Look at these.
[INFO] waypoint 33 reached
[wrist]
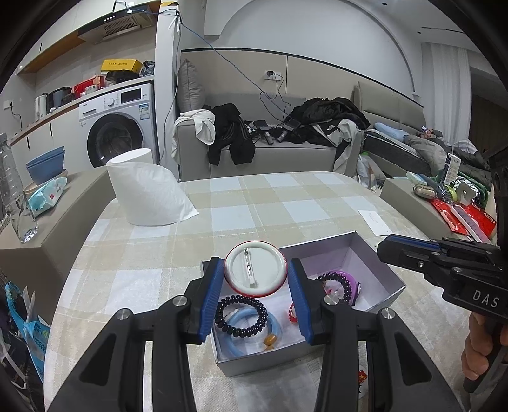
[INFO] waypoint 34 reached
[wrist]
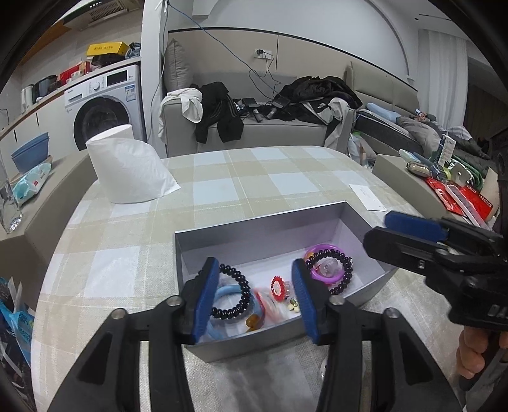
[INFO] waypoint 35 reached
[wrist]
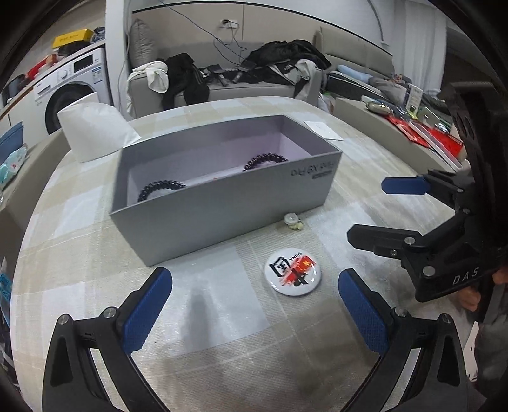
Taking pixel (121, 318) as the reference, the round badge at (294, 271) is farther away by 3.0 inches.
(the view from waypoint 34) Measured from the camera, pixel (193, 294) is 3.3 inches away.
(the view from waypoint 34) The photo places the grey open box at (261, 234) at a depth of 7.4 inches.
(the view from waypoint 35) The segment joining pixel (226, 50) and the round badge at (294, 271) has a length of 66.8 inches.
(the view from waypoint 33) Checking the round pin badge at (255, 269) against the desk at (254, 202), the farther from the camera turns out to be the desk.
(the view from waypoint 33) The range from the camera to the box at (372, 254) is 7.4 inches.
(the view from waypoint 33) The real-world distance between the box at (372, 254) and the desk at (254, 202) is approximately 9.9 inches.
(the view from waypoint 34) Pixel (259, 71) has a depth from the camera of 55.3 inches.
